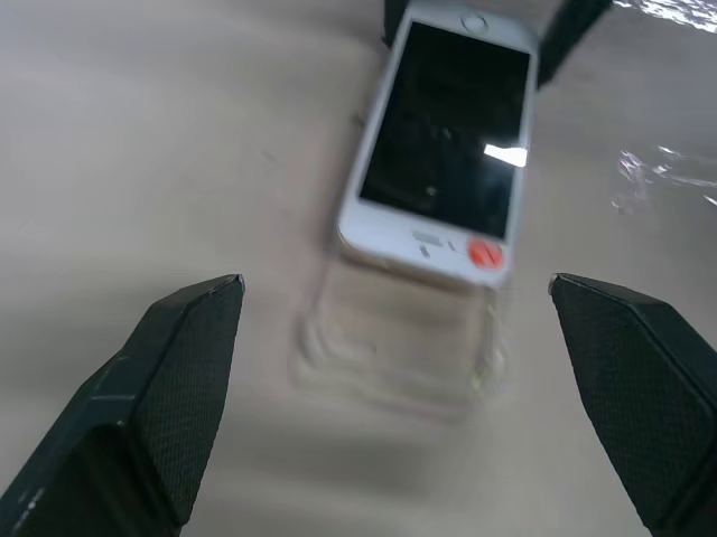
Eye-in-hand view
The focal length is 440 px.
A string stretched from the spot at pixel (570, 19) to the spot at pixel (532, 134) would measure 42 mm.
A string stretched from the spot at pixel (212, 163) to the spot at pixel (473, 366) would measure 110 mm.
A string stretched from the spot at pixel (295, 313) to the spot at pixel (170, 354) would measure 68 mm.
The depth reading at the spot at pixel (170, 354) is 65 mm.
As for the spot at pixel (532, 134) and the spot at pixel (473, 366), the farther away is the spot at pixel (532, 134).
